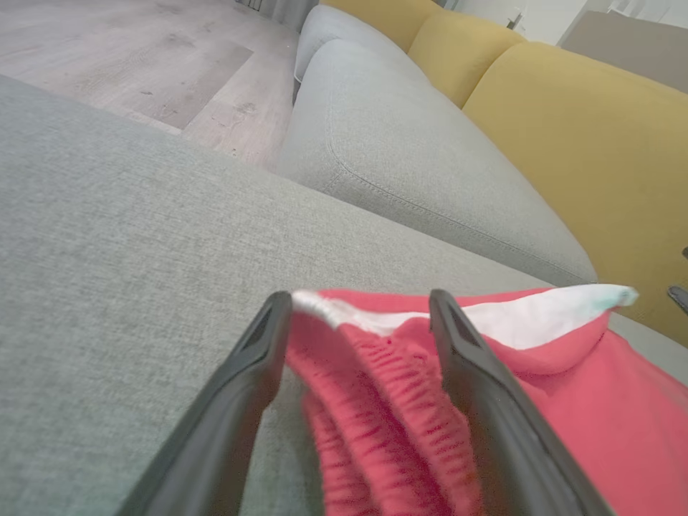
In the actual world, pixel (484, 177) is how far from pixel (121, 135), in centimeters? 52.4 centimeters.
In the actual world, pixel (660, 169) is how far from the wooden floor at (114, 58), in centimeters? 149.2 centimeters.
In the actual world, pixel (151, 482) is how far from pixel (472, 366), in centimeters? 6.5 centimeters.
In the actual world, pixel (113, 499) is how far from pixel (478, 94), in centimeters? 154.6 centimeters.
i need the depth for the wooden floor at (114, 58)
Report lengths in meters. 1.140 meters.
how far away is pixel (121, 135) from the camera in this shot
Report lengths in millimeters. 212 millimeters.
